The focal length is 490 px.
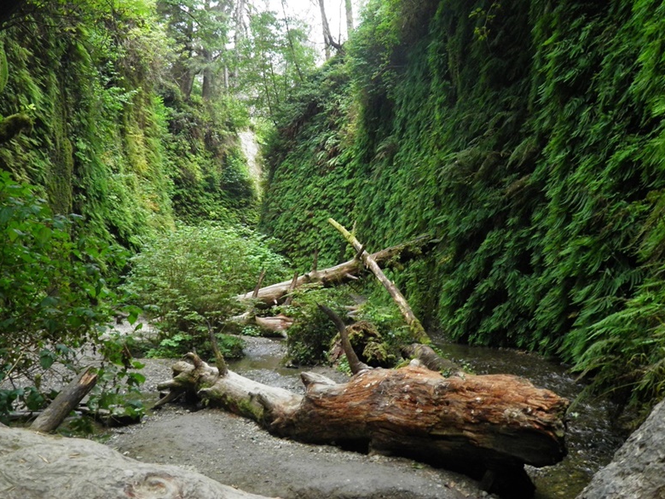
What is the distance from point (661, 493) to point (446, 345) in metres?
5.69

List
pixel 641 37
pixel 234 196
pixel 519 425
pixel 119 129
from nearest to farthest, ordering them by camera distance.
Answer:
pixel 519 425, pixel 641 37, pixel 119 129, pixel 234 196

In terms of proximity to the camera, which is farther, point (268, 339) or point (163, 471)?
point (268, 339)

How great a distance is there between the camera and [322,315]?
7166 millimetres

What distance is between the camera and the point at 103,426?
4224 mm

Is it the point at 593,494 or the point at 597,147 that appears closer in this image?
the point at 593,494

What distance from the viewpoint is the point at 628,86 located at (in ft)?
17.6

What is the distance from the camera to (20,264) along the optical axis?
2.82m

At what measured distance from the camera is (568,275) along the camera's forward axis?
19.0 feet

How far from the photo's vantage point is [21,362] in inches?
119

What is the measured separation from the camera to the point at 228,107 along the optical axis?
965 inches

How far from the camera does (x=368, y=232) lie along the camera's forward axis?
13350mm

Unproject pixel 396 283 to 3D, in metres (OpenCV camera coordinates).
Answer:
(1.38, 0.74, 10.76)

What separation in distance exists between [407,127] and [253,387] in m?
9.17

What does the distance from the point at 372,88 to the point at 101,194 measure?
7.79 metres

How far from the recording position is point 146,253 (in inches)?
359

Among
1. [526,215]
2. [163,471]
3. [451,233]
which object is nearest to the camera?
[163,471]

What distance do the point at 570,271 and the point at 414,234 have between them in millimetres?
4971

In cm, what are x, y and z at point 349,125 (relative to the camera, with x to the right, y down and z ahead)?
(52, -408, 1622)

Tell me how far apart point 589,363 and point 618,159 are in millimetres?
2331

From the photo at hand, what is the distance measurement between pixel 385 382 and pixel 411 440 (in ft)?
1.50

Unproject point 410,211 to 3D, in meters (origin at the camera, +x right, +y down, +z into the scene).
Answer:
(1.71, -0.85, 10.98)

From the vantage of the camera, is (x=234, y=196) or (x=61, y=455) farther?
(x=234, y=196)
